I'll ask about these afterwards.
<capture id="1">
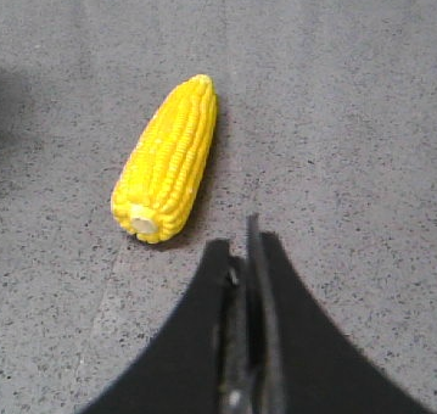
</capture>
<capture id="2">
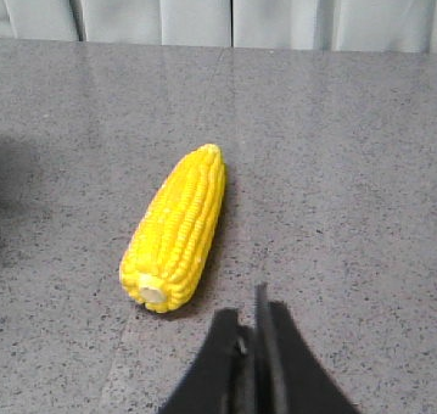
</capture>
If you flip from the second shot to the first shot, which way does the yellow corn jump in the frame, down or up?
up
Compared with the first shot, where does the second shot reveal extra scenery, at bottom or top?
top
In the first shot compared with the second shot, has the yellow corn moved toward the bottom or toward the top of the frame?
toward the top
